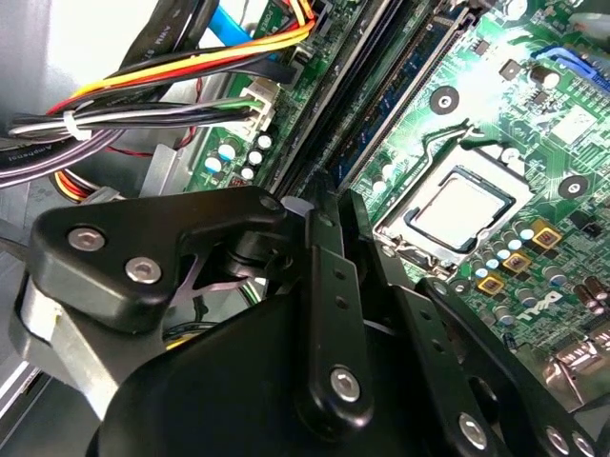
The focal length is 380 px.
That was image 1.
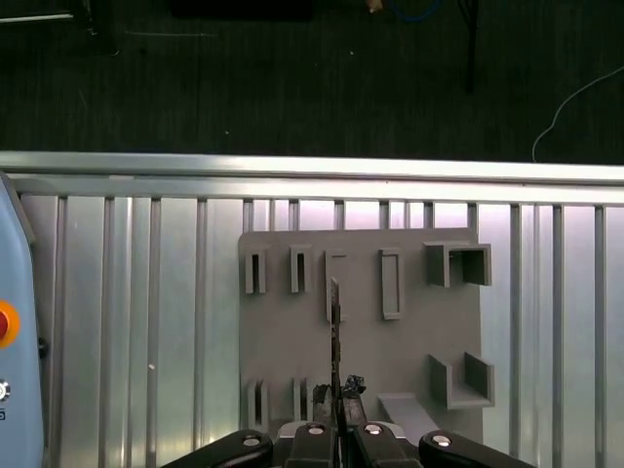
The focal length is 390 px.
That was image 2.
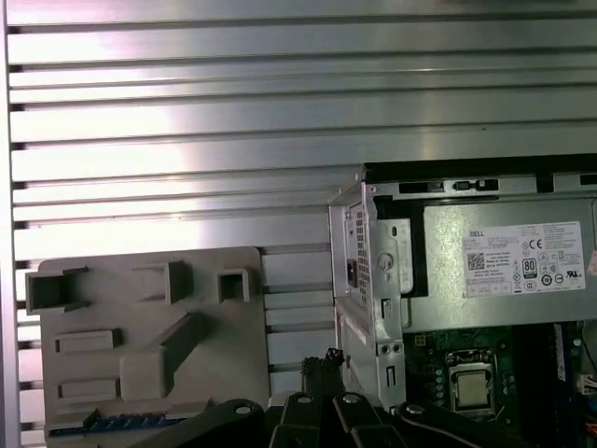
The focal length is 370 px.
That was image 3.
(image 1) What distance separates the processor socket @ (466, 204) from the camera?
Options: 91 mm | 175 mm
175 mm
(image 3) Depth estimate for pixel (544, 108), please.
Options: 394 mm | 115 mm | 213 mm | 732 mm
394 mm
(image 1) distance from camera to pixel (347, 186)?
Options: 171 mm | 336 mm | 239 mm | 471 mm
171 mm
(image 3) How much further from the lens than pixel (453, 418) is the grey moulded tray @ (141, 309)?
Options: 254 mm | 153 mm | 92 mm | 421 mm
254 mm
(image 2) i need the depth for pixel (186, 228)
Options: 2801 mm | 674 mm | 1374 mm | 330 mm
330 mm
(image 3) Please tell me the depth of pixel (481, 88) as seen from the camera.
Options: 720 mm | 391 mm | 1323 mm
391 mm
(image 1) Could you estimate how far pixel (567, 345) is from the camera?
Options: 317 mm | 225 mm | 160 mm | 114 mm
225 mm
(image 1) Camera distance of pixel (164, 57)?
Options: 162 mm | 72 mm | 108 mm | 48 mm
108 mm
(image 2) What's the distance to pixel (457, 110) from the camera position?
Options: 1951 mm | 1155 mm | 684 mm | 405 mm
1155 mm
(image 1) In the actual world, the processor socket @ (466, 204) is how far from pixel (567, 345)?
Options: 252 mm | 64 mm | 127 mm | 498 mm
127 mm
